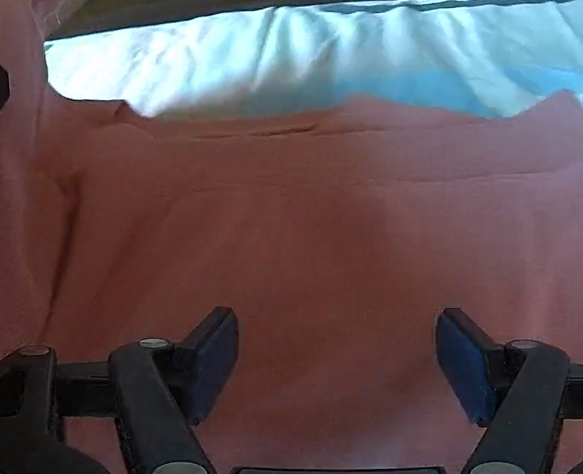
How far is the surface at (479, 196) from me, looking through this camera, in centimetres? roughly 23.9 cm
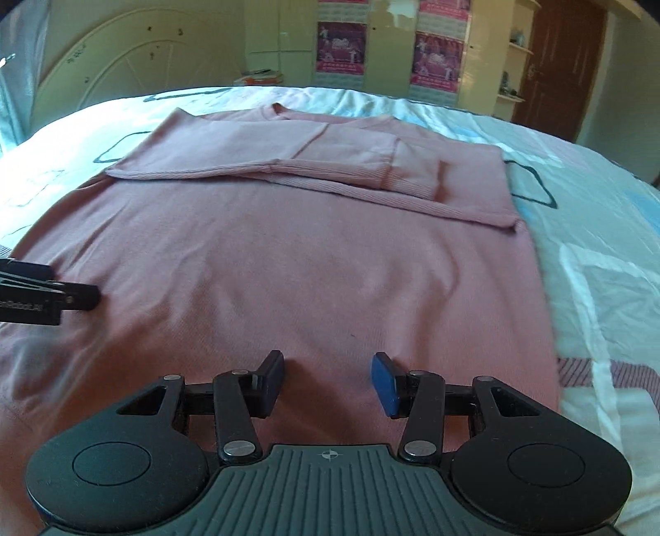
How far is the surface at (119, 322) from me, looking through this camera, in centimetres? roughly 15.7 cm
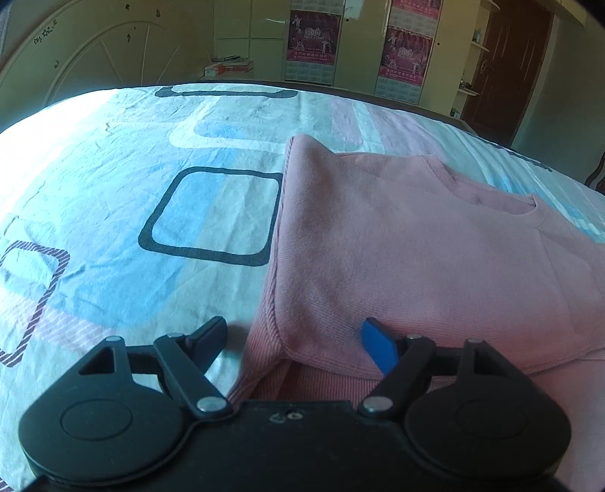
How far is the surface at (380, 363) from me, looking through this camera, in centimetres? roughly 11.6 cm
